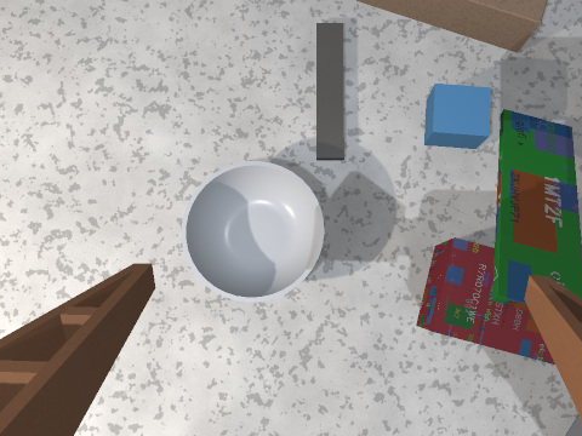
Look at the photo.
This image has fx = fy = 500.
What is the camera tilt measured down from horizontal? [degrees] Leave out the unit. 81
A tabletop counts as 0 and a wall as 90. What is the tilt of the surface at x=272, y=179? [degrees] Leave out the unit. 57
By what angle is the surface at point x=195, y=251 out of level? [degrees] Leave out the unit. 63
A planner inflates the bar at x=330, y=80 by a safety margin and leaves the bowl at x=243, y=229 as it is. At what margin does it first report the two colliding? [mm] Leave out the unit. 29
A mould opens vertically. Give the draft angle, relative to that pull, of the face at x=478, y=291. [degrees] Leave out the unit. 90
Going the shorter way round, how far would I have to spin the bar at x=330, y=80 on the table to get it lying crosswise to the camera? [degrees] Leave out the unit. 90
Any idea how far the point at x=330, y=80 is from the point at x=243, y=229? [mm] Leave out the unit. 128
